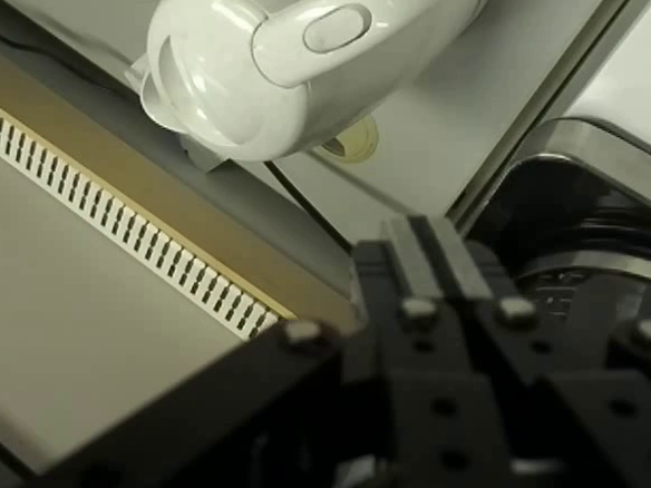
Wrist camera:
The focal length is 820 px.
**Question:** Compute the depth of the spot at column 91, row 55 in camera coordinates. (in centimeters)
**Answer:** I'd say 87.7 cm.

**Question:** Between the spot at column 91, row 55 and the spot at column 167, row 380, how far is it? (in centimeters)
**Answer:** I'd say 40.0 cm.

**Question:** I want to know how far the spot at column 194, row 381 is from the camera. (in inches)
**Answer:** 4.3 in, roughly.

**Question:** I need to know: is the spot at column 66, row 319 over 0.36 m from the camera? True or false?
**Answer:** True.

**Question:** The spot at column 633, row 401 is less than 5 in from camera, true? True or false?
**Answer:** True.

